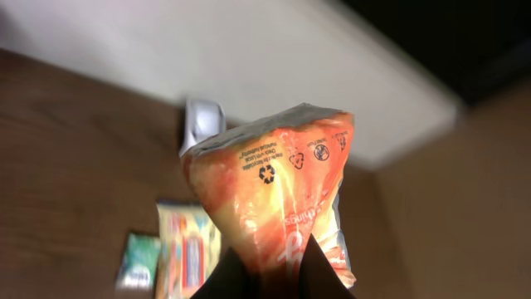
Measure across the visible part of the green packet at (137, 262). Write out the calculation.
True size ≈ 5.3 cm
Edge pixels: (122, 260), (156, 266)
Size in the image = √((156 − 122)² + (266 − 260)²) = 35 px
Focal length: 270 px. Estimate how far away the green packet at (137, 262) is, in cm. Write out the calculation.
Depth = focal length × true size / size in the image = 270 × 5.3 / 35 = 40.9 cm
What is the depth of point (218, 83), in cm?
61.3
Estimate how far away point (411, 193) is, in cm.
99.3
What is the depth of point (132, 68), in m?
0.547
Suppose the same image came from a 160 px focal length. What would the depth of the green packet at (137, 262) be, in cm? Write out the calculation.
Depth = focal length × true size / size in the image = 160 × 5.3 / 35 = 24.2 cm
